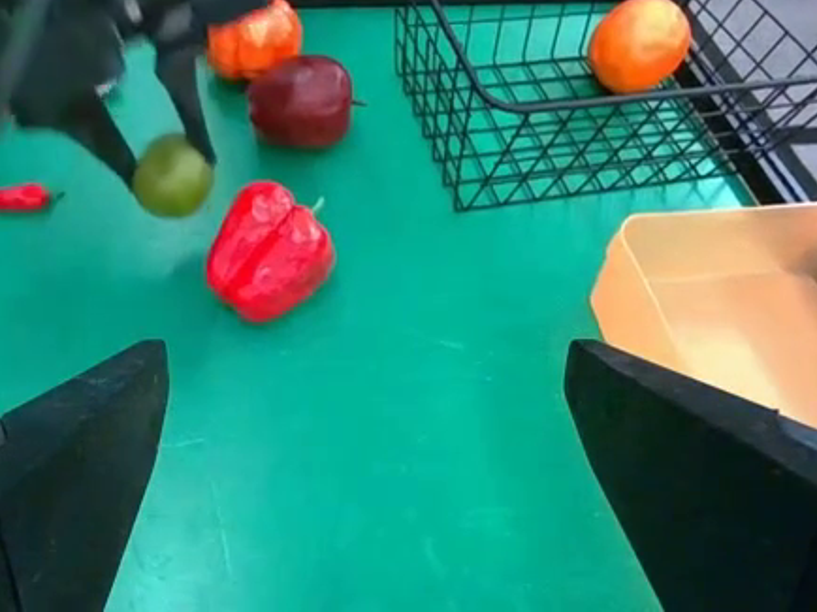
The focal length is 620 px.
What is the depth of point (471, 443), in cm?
34.6
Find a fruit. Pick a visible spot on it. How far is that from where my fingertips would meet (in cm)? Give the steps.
Where the fingertips would meet: at (383, 373), depth ≈ 10.9 cm
Fruit: at (639, 46), depth ≈ 47.6 cm
Ahead = object depth - fingertip depth = 47.6 - 10.9 = 36.7 cm
Right of the fingertips ≈ 23.6 cm
Down from the fingertips ≈ -19.2 cm
Straight-line distance = √(ahead² + right² + down²) = √(36.7² + 23.6² + (-19.2)²) = 47.7 cm
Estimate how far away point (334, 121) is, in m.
0.437
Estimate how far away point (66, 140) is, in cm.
46.1
